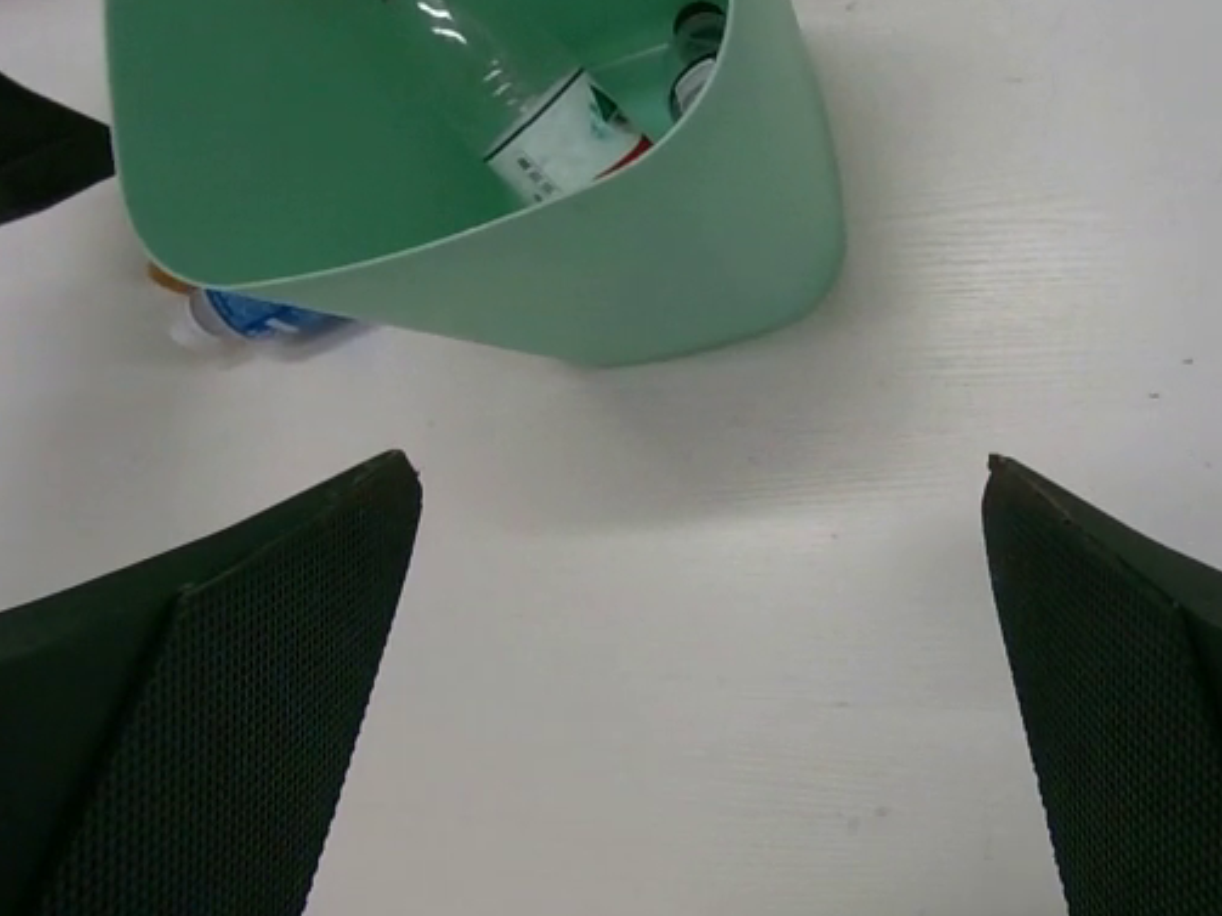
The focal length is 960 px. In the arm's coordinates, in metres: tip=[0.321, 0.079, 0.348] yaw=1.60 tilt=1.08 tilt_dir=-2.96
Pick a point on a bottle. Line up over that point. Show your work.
Bottle: at (523, 105)
Going straight down, the gripper lands at: (914, 517)
Offset right in the image ~ -0.147 m
Offset up in the image ~ 0.170 m
Image right, in the arm's axes = (cos(yaw), sin(yaw)) = (cos(1.60), sin(1.60)) = (-0.029, 1.000)
Image up, in the arm's axes = (-sin(yaw), cos(yaw)) = (-1.000, -0.029)
Move = offset right * image right + offset up * image up = -0.147 * (-0.029, 1.000) + 0.170 * (-1.000, -0.029) = (-0.166, -0.152) m
Target = tip + move = (0.321, 0.079) + (-0.166, -0.152) = (0.155, -0.073) m
Distance to move = sqrt((-0.166)**2 + (-0.152)**2) = 0.225 m
Lined up before the move (within 0.02 m)? 0.225 >= 0.02, so no
